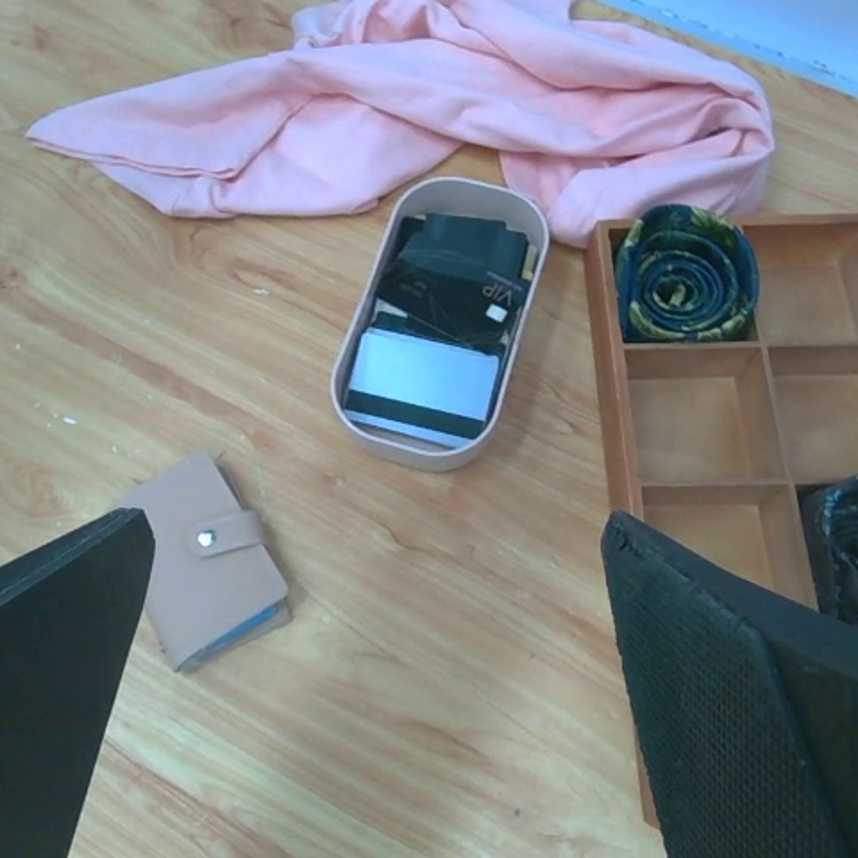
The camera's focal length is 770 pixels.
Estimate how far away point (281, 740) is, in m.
0.43
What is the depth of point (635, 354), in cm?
45.5
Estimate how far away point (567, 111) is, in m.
0.54
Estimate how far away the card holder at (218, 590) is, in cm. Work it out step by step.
Physical size ~ 11.1 cm
Opposite edges: (163, 472), (237, 645)
Size in pixels = sqrt((237 - 163)**2 + (645 - 472)**2) = 188 px
Distance = focal length * physical size / size in pixels = 770 * 11.1 / 188 = 45.5 cm
